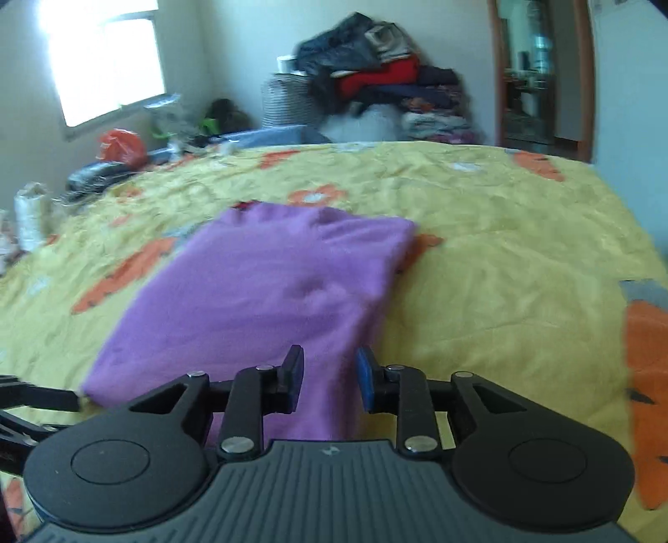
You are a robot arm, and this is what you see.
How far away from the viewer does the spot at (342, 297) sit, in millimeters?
217 mm
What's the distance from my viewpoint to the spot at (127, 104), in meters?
1.913 m
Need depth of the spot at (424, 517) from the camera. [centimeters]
3.8 cm
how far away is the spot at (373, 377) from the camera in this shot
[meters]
0.097 m
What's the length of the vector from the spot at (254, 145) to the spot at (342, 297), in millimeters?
949 mm
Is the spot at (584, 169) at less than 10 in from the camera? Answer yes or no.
No
